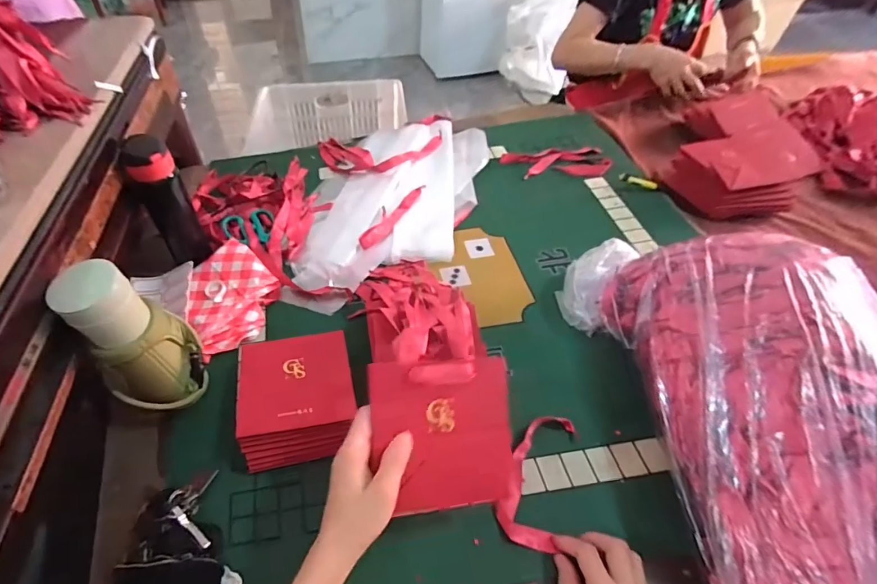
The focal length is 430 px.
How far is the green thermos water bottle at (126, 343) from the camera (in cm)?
49.7
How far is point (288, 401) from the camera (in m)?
0.527
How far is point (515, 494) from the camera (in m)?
0.488
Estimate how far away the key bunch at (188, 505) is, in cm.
48.1
